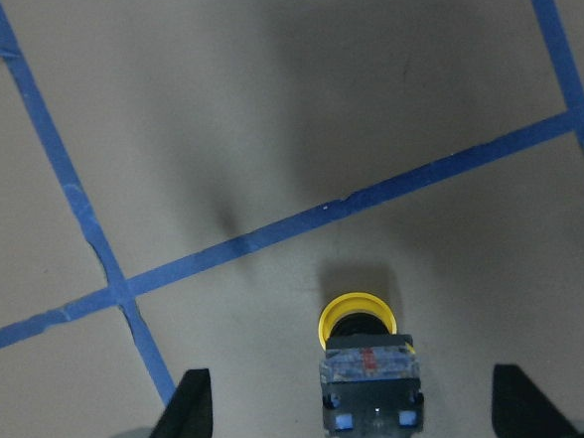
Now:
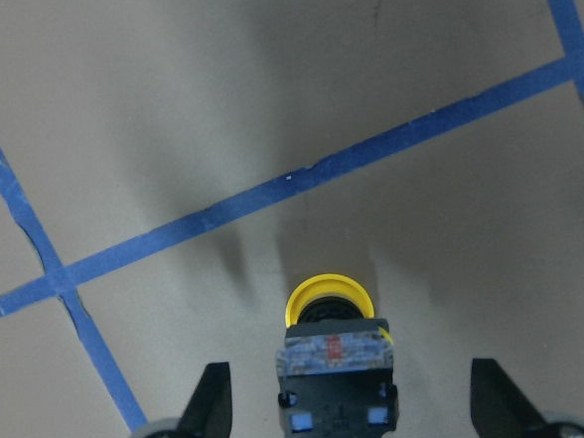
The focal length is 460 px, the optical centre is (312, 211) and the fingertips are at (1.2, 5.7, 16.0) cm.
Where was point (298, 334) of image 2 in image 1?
[336, 346]
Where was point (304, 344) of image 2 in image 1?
[343, 355]
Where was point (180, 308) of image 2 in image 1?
[225, 319]
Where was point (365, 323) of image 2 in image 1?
[393, 338]
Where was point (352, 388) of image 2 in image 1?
[386, 394]
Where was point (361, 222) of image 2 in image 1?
[387, 248]
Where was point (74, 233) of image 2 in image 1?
[136, 250]
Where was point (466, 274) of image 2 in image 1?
[479, 296]
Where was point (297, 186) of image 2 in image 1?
[332, 215]
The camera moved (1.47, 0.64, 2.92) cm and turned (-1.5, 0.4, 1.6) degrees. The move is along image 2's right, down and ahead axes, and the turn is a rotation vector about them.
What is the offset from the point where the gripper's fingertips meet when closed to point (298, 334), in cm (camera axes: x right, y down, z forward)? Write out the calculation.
Same point in image 1: (336, 346)
Lens distortion: small
With the camera's turn undone = (336, 346) rotated by (1.5, -0.4, -1.6) degrees = (336, 332)
Shift in x = 336 − 298 = 38 px
Pixels from centre = 336 − 312 = 24 px
Depth = (focal length × move right − pixels from centre × move ahead) ÷ shift = (460 × 1.47 − 24 × 2.92) ÷ 38 = (676.2 − 70.08) ÷ 38 = 606.12 ÷ 38 = 16.0 cm
Right of the camera = (x − centre x) × depth ÷ focal length = (298 − 312) × 16.0 ÷ 460 = -0.5 cm
Down from the camera = (y − centre y) × depth ÷ focal length = (334 − 211) × 16.0 ÷ 460 = 4.3 cm
Offset = (right, down, depth) − fingertips = (-0.5, 4.3, 16.0) − (1.2, 5.7, 16.0) = (-1.7, -1.4, 0.0) cm
Is that point where the fingertips would close? maybe
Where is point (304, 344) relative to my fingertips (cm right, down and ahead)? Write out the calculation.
Same point in image 1: (343, 355)
Lens distortion: small
With the camera's turn undone = (343, 355) rotated by (1.5, -0.4, -1.6) degrees = (343, 341)
Shift in x = 343 − 304 = 39 px
Pixels from centre = 343 − 312 = 31 px
Depth = (focal length × move right − pixels from centre × move ahead) ÷ shift = (460 × 1.47 − 31 × 2.92) ÷ 39 = (676.2 − 90.52) ÷ 39 = 585.68 ÷ 39 = 15.0 cm
Right of the camera = (x − centre x) × depth ÷ focal length = (304 − 312) × 15.0 ÷ 460 = -0.3 cm
Down from the camera = (y − centre y) × depth ÷ focal length = (344 − 211) × 15.0 ÷ 460 = 4.3 cm
Offset = (right, down, depth) − fingertips = (-0.3, 4.3, 15.0) − (1.2, 5.7, 16.0) = (-1.5, -1.4, -1.0) cm
Is that point where the fingertips would close? maybe
